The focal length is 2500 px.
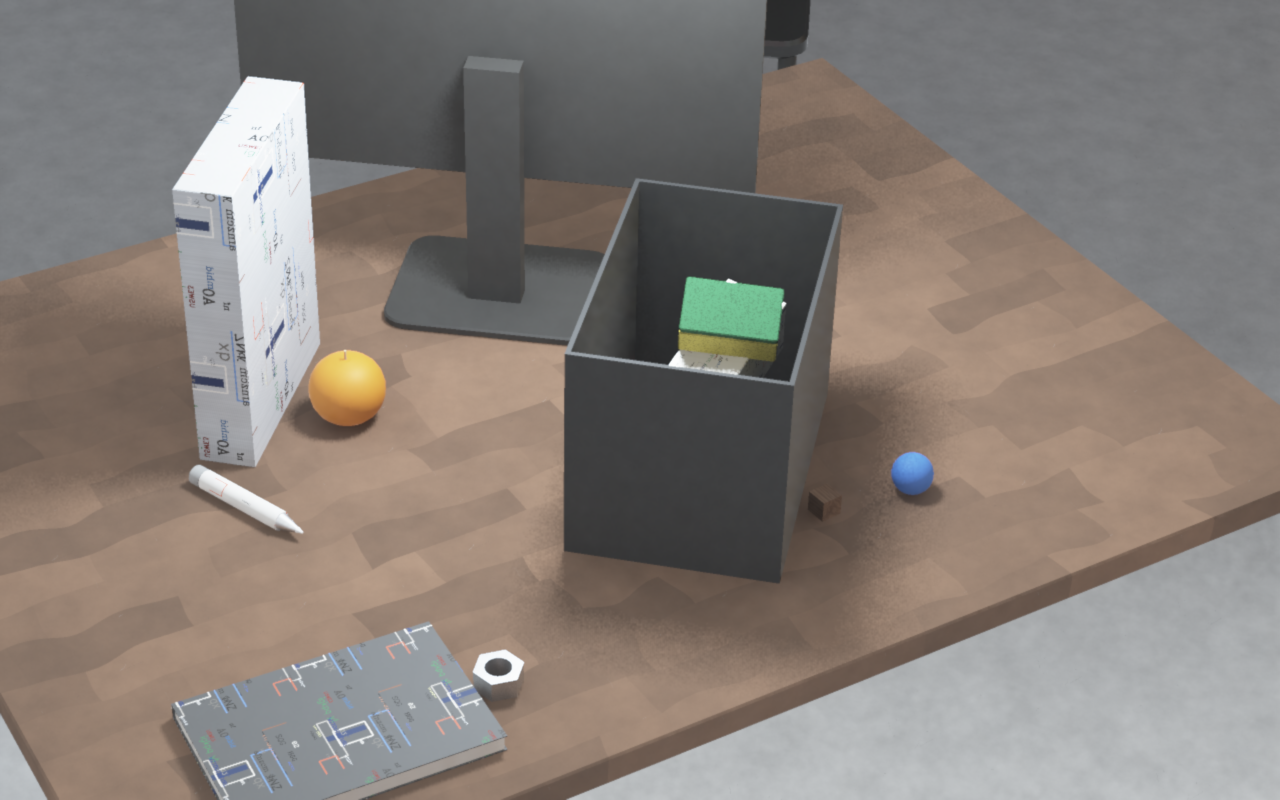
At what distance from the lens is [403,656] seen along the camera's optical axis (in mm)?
2135

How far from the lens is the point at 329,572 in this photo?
224.7 cm

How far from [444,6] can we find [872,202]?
0.595m

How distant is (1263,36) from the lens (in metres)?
4.829

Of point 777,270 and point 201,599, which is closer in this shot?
point 201,599

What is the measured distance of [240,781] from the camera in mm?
2010

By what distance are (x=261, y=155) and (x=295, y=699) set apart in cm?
50.4

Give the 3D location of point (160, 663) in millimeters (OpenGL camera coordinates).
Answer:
(-412, -226, -2145)

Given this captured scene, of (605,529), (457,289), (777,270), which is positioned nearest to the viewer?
(605,529)

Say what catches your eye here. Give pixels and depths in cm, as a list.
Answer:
- box (248, 269): 226.6 cm
- marker (242, 499): 230.3 cm

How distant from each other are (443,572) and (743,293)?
1.217 ft

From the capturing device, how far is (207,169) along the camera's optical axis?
2.226 m

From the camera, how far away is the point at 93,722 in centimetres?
208.5

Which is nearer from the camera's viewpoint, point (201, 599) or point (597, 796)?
point (201, 599)

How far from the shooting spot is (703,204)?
2383 millimetres

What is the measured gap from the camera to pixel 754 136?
8.072 ft

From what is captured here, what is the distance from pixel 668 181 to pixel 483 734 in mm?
684

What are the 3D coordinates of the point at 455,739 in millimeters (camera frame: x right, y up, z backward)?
(-152, -279, -2055)
